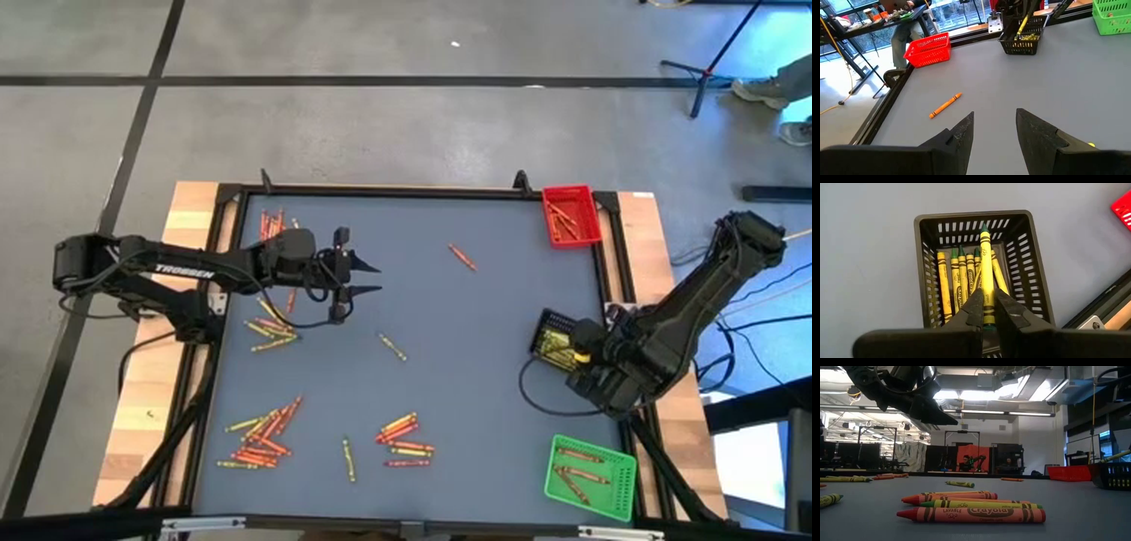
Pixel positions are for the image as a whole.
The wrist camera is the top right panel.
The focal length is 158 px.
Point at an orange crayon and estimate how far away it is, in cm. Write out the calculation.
Location: (945, 105)
Opposite edges: (929, 117), (961, 93)
Size in the image = √((961 - 929)² + (117 - 93)²) = 40 px
Physical size ≈ 9.2 cm
Distance = focal length × physical size / size in the image = 158 × 9.2 / 40 = 36.3 cm
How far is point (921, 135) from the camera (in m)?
0.320
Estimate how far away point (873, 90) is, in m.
2.249
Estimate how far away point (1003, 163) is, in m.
0.239
